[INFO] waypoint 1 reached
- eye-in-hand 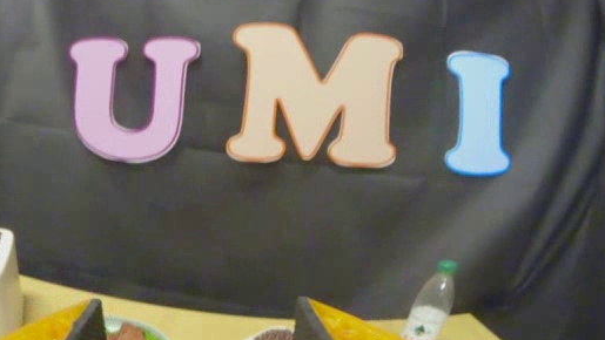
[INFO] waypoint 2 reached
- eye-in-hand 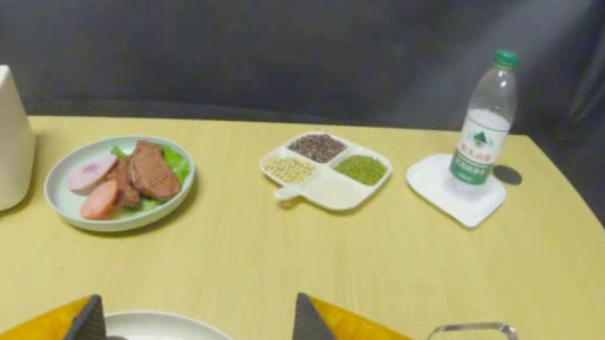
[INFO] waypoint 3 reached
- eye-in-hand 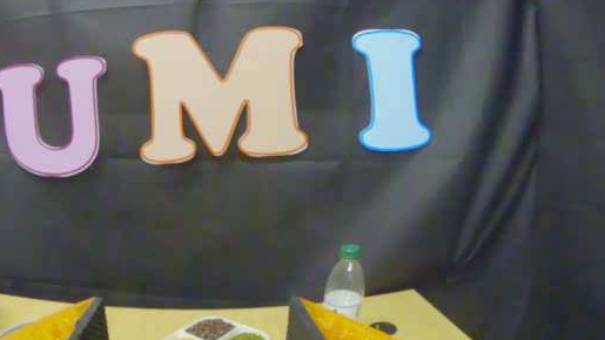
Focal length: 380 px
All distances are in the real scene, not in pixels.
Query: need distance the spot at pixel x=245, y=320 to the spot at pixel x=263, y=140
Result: 17.3 in
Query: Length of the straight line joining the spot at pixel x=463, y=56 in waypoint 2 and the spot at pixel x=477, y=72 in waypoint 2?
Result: 1.8 in
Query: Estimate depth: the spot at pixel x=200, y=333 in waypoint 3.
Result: 25.1 in
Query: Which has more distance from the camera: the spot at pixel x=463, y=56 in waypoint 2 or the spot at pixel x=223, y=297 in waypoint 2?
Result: the spot at pixel x=463, y=56 in waypoint 2
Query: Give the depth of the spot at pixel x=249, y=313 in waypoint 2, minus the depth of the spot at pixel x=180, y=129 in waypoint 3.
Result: -17.5 in
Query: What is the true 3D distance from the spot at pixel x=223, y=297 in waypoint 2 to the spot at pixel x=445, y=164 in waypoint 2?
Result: 16.1 in
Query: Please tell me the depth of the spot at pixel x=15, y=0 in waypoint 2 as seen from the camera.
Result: 23.3 in
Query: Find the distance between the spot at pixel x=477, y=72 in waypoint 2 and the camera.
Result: 27.7 in
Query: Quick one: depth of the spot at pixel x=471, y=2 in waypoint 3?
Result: 33.7 in
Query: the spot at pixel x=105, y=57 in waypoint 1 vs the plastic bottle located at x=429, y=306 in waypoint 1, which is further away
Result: the spot at pixel x=105, y=57 in waypoint 1
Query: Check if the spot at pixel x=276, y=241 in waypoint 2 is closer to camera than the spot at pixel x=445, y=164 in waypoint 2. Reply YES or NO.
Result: YES
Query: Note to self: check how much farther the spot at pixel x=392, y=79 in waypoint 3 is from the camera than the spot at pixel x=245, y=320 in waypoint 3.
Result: 5.5 in
